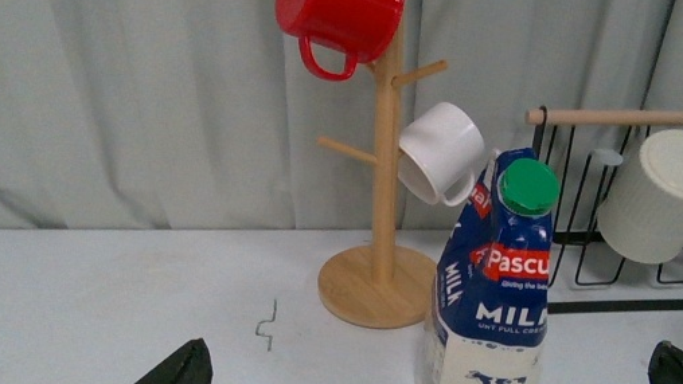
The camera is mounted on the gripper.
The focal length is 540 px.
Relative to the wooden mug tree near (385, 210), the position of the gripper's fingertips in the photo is lower.
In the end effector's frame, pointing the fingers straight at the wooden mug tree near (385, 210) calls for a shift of 0.4 cm right and 15.4 cm down.
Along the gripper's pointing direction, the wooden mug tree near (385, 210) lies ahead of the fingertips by 34.9 cm.
